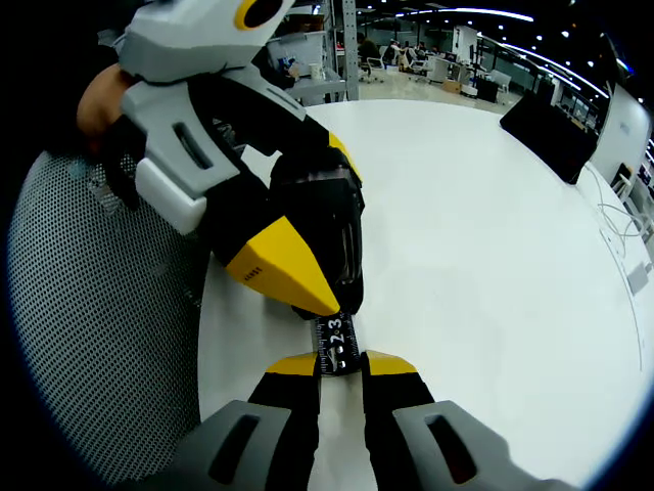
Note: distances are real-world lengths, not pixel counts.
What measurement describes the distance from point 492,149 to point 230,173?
38.6 centimetres

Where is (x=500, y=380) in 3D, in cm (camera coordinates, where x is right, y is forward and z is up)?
(11.6, 9.8, -9.0)

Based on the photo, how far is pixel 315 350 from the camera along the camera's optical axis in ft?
0.421

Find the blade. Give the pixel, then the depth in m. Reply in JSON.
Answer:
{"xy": [335, 336], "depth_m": 0.119}

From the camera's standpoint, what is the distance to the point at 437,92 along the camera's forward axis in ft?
9.164

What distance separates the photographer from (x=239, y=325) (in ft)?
0.459

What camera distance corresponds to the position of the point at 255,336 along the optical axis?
135 millimetres

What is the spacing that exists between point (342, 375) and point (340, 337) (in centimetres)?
2.6

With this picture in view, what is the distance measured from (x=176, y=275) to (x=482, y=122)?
0.601m

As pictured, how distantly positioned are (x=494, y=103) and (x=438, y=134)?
5.024 m

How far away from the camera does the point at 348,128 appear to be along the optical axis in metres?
0.301

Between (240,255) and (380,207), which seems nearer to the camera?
(240,255)

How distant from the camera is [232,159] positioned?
0.241 feet

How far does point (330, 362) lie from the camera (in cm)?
11.0

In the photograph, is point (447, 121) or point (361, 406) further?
point (447, 121)

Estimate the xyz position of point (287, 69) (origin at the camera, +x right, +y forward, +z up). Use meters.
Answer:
(-0.211, 0.698, 0.812)

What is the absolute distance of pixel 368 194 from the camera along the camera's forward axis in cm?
20.6

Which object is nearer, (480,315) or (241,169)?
(241,169)
